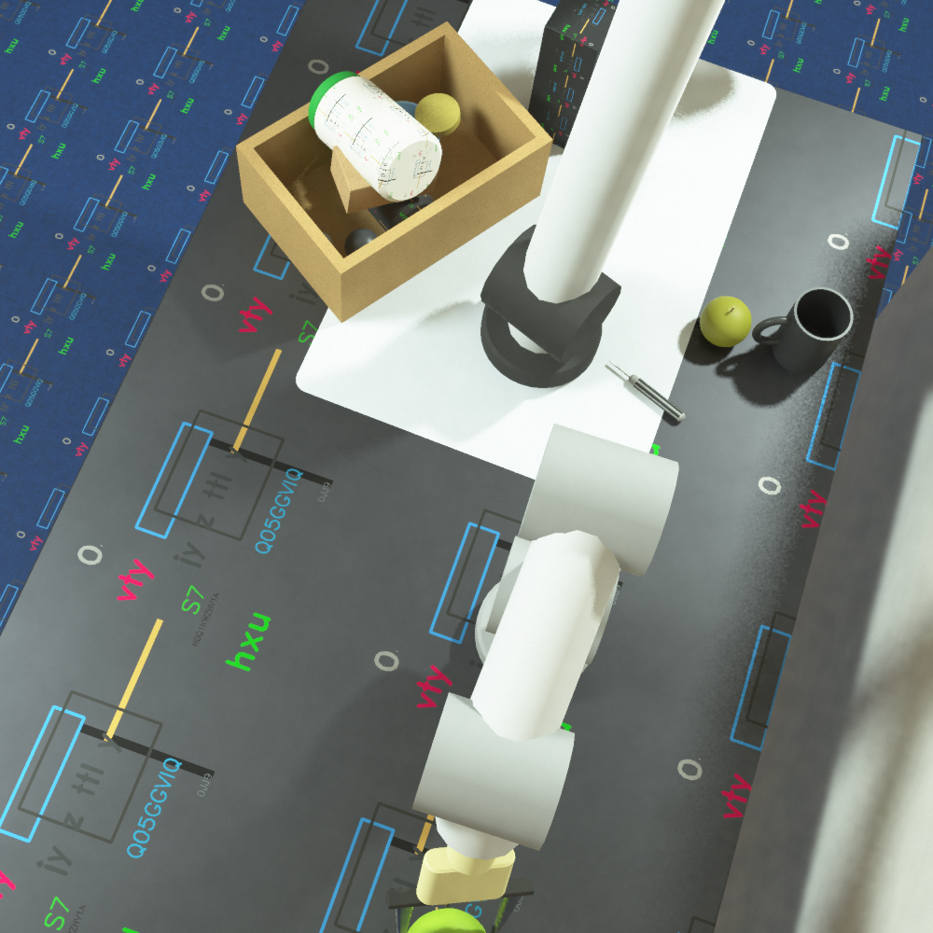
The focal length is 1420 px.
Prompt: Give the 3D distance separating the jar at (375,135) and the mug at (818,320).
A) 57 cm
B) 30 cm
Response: A)

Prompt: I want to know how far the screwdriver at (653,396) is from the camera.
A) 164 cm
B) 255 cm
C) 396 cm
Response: A)

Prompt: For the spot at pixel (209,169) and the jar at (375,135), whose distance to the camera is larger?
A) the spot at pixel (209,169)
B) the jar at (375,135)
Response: A)

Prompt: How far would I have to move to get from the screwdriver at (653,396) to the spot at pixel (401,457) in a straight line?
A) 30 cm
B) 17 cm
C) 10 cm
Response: A)

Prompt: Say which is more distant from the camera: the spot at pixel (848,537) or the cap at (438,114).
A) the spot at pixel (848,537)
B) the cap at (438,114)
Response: A)

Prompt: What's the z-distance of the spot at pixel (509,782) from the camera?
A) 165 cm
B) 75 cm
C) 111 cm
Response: C)

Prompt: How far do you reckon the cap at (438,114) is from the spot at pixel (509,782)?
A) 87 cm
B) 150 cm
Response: A)

